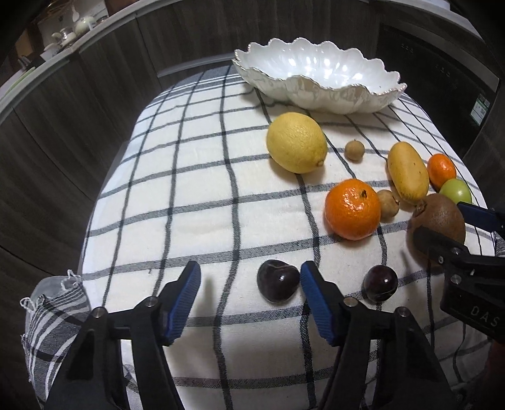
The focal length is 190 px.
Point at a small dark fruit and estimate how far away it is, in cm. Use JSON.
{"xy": [277, 278], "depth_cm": 11.5}
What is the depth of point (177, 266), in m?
0.15
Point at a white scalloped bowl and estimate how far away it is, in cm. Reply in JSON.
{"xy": [319, 77], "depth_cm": 29.2}
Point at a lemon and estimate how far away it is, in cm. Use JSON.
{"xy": [295, 138], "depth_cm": 14.7}
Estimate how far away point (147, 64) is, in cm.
57.2
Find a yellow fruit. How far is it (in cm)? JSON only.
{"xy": [406, 165], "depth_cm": 14.2}
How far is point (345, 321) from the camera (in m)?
0.07
